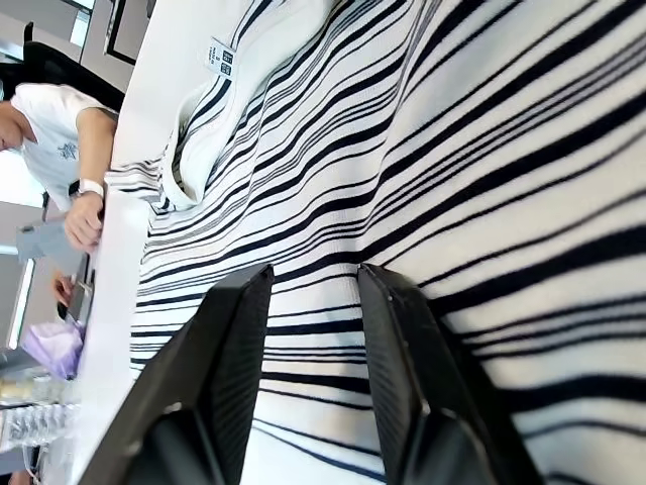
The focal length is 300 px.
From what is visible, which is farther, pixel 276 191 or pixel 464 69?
pixel 276 191

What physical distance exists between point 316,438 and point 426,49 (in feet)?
0.43

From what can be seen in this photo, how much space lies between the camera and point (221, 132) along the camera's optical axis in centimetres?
22.6

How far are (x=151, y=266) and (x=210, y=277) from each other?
0.13 metres

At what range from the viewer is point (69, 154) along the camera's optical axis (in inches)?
35.54

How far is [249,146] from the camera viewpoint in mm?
191

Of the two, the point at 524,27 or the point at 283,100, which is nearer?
the point at 524,27

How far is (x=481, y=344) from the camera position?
0.07m

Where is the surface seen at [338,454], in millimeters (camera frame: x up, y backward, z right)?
(-63, -99, 5)

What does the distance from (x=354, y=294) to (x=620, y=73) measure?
8.6cm

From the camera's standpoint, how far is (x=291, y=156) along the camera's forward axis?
154 millimetres

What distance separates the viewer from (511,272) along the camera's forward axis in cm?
6.9

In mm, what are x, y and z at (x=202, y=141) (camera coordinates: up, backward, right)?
(92, -240, -96)

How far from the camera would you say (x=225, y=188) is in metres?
0.21

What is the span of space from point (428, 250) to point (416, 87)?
0.169 ft

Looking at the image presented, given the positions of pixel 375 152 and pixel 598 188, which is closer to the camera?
pixel 598 188

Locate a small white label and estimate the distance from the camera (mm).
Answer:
(223, 57), 210 mm

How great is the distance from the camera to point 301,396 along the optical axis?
0.12 meters
